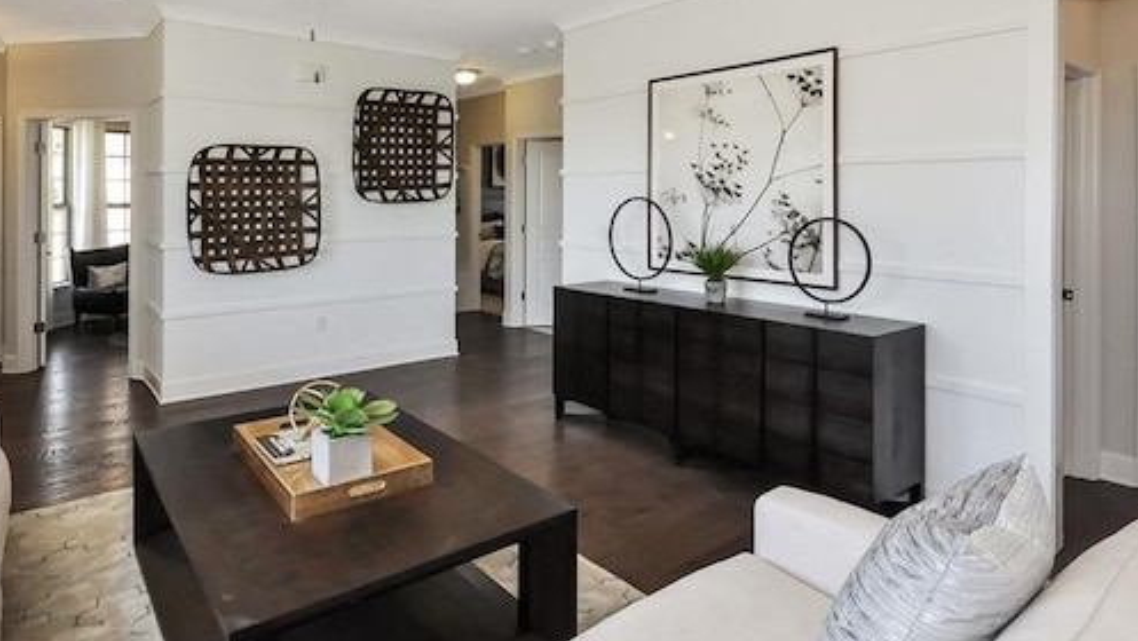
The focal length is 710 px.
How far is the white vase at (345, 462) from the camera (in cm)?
210.7
